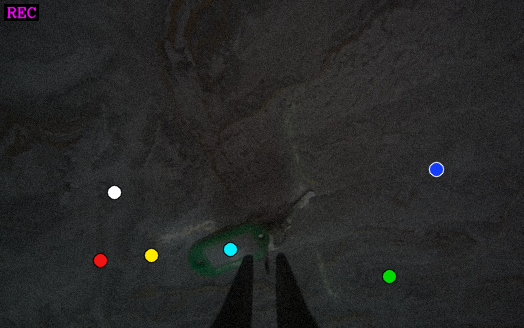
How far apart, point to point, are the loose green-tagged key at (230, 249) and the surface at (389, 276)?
They're about 10.9 cm apart.
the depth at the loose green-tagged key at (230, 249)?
The depth is 10.4 cm.
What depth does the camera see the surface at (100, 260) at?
Estimated at 10.3 cm.
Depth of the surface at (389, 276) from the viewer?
Roughly 12.5 cm.
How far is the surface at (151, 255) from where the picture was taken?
Estimated at 10.5 cm.
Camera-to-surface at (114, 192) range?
Roughly 9.3 cm from the viewpoint.
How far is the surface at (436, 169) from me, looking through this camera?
About 10.4 cm.
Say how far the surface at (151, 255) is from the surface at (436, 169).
Looks like 16.8 cm.
